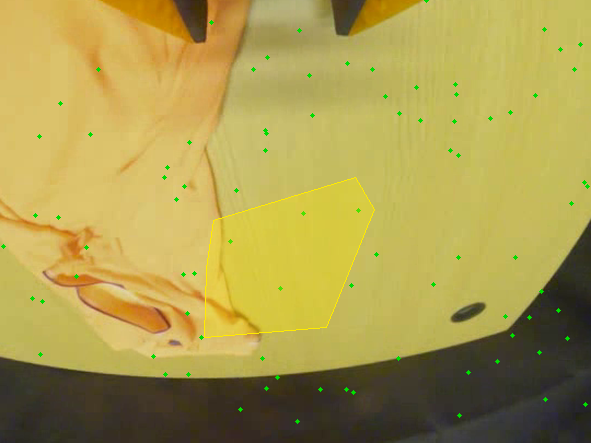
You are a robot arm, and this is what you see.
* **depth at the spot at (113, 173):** 21.8 centimeters.
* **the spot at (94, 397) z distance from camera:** 51.8 centimeters.
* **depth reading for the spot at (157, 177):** 22.4 centimeters.
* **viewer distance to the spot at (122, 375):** 59.2 centimeters.
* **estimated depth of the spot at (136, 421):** 50.4 centimeters.
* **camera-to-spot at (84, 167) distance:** 21.2 centimeters.
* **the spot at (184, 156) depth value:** 21.5 centimeters.
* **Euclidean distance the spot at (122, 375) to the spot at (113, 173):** 59.4 centimeters.
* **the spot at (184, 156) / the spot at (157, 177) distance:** 2.8 centimeters.
